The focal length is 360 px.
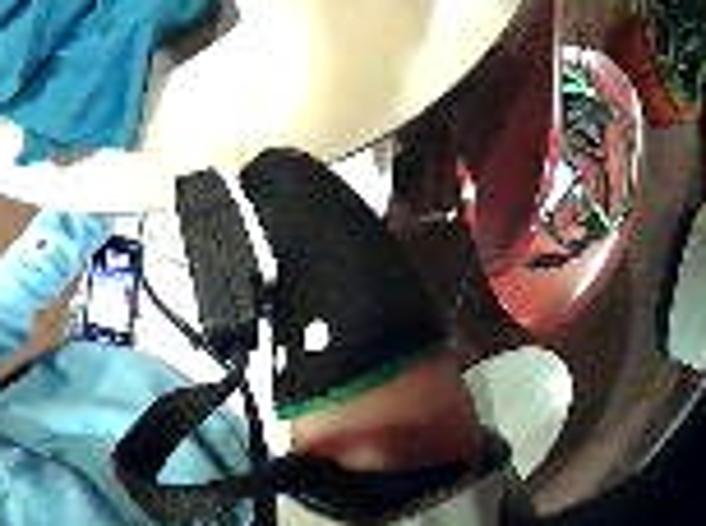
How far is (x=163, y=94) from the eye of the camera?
7.71 inches

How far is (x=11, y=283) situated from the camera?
292 mm

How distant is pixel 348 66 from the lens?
0.666 feet

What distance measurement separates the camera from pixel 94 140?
179 millimetres

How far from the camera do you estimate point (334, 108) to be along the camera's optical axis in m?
0.20

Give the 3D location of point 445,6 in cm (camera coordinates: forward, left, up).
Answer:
(20.0, -7.3, 14.4)

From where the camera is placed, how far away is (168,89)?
0.20m

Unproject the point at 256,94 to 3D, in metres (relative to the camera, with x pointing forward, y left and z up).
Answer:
(0.201, 0.053, 0.102)

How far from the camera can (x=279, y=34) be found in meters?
0.20

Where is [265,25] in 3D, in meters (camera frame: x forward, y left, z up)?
(0.196, 0.043, 0.150)

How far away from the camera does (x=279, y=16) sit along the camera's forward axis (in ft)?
0.64

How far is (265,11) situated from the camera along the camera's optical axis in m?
0.20
